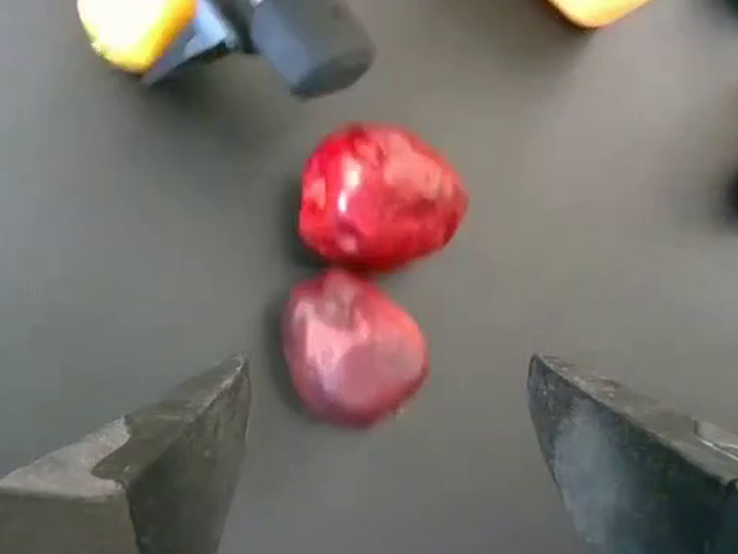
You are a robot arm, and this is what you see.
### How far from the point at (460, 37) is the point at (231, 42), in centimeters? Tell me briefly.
The Euclidean distance from the point at (231, 42) to the point at (460, 37) measures 20.0 centimeters.

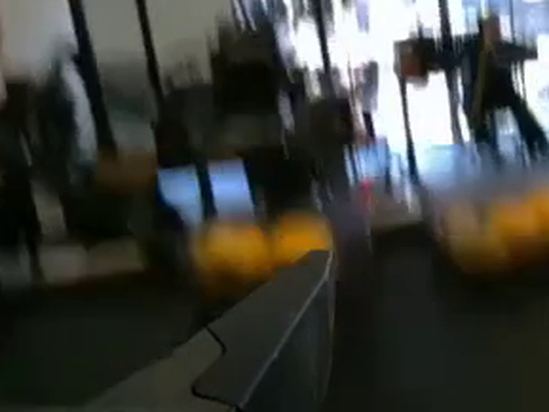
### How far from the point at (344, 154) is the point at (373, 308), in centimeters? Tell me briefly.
The Euclidean distance from the point at (373, 308) to the point at (344, 154) measures 16.0 centimeters.

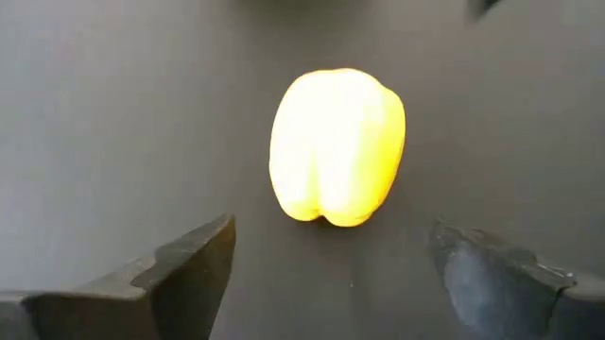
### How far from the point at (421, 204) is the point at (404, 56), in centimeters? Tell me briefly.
The Euclidean distance from the point at (404, 56) to the point at (421, 204) measures 12.7 centimeters.

